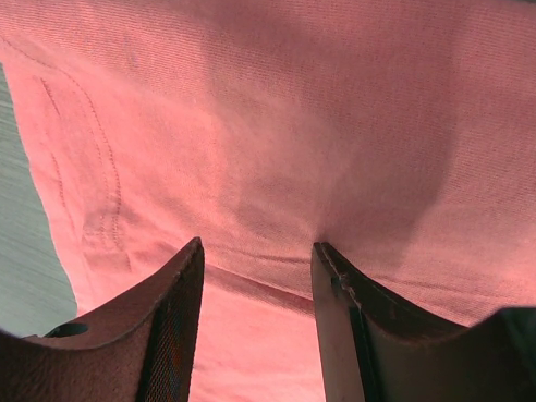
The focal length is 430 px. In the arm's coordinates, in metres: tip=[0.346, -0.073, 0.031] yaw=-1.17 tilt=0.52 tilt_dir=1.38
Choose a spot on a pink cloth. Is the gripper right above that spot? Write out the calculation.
Pink cloth: pixel (425, 130)
Spot straight below the gripper: (275, 229)
Offset right in the picture ≈ 0.044 m
Offset up in the picture ≈ 0.053 m
Picture right, in the arm's axes = (cos(yaw), sin(yaw)) = (cos(-1.17), sin(-1.17)) = (0.390, -0.921)
Picture up, in the arm's axes = (-sin(yaw), cos(yaw)) = (0.921, 0.390)
Move = offset right * picture right + offset up * picture up = 0.044 * (0.390, -0.921) + 0.053 * (0.921, 0.390) = (0.066, -0.020) m
Goal = tip + move = (0.346, -0.073) + (0.066, -0.020) = (0.412, -0.093) m
Length of the move = sqrt(0.066^2 + (-0.020)^2) = 0.069 m
Lined up (within 0.02 m)? 0.069 >= 0.02, so no
